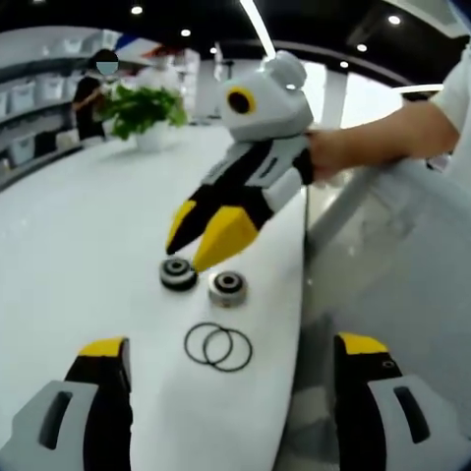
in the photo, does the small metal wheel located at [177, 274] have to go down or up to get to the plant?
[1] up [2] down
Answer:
1
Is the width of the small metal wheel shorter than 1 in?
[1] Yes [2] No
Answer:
2
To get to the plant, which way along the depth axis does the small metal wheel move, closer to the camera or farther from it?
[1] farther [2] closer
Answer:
1
